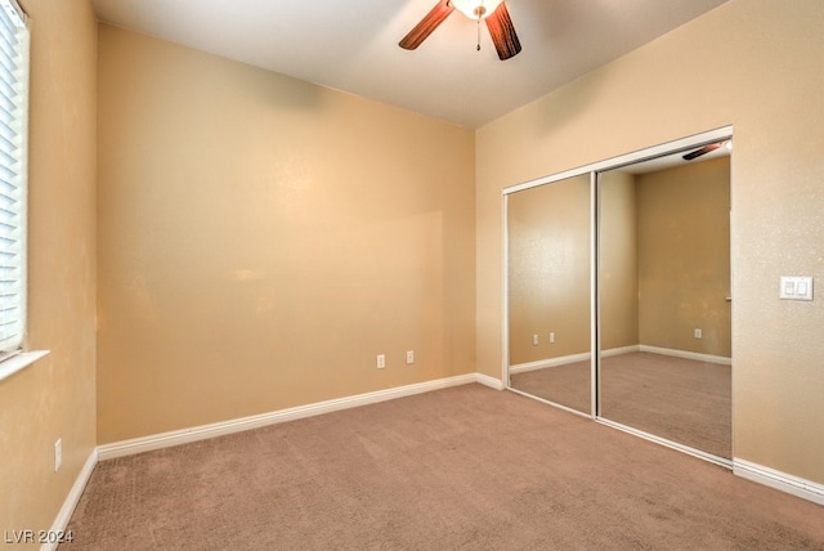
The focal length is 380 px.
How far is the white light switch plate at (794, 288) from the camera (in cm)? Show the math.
Edge pixels: (779, 288), (813, 288)
Physical span ≈ 17.6 cm
Apparent span = 813 − 779 = 34 px
Depth = focal length × physical span / apparent span = 380 × 17.6 / 34 = 196.7 cm
